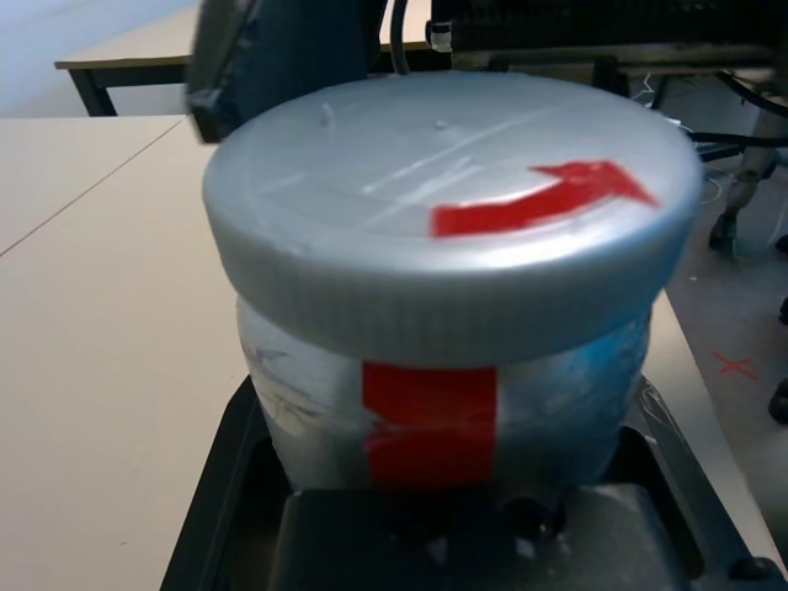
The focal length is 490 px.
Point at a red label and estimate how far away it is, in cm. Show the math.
Pixel: (431, 426)
Edges: (376, 423), (495, 428)
Size in the image = sqrt((495 - 376)**2 + (428 - 423)**2) = 119 px
True size ~ 1.5 cm
Depth = focal length * true size / size in the image = 490 * 1.5 / 119 = 6.2 cm
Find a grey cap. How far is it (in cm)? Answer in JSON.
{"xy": [368, 159], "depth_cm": 6.5}
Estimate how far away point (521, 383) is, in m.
0.061
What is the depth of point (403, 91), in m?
0.080
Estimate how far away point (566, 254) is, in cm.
5.1
